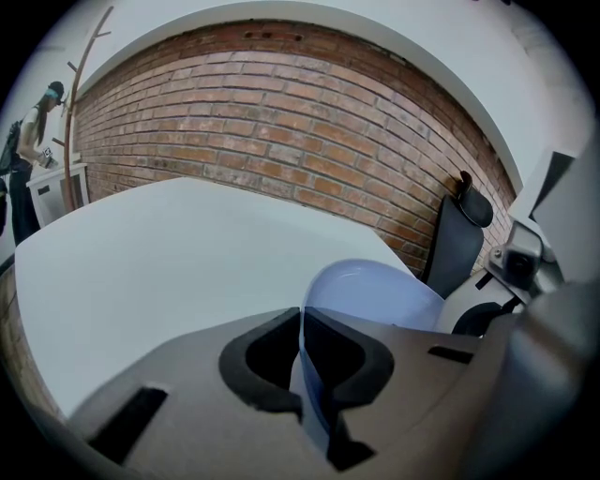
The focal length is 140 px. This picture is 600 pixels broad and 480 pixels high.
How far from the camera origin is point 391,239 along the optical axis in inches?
22.37

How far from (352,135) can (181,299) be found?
1.928 feet

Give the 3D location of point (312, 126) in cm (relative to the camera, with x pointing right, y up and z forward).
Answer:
(4.1, 37.5, 39.7)

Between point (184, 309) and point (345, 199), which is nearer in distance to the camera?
point (184, 309)

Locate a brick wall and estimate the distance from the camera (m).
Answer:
(281, 122), 0.394 m

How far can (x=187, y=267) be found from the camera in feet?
0.480

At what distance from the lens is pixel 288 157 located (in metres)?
0.446

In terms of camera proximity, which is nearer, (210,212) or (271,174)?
(210,212)

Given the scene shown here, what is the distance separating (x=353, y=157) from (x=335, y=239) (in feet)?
1.037

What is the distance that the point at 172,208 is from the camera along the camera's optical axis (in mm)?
243

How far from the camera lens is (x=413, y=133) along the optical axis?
37.2 cm

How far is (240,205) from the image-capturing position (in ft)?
1.205

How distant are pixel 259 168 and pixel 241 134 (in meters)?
0.141

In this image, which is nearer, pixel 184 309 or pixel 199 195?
pixel 184 309

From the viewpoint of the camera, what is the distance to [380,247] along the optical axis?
0.385 meters

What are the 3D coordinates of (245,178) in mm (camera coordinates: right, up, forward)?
(-204, 223, 481)

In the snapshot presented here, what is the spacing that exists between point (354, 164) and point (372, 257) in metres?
0.333

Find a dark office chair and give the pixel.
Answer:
(459, 234)

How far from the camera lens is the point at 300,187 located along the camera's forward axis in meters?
0.490
